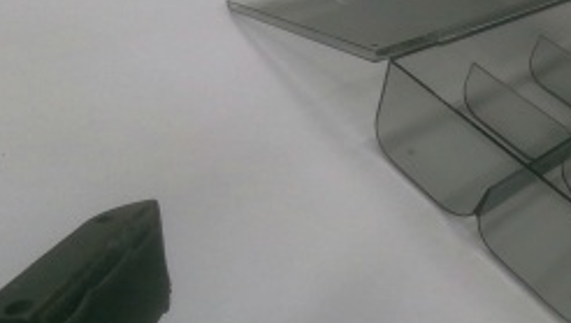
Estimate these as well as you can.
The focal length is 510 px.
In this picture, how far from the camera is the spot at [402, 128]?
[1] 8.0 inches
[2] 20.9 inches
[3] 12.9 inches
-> [1] 8.0 inches
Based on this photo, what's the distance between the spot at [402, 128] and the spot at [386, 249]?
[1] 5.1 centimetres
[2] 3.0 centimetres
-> [1] 5.1 centimetres
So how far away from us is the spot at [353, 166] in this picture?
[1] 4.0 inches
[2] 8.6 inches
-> [2] 8.6 inches
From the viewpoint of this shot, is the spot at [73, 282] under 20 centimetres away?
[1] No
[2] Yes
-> [2] Yes
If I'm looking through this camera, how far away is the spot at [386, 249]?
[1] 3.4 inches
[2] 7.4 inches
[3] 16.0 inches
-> [2] 7.4 inches
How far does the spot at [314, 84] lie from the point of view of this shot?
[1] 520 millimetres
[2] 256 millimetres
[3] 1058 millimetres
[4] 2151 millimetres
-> [2] 256 millimetres
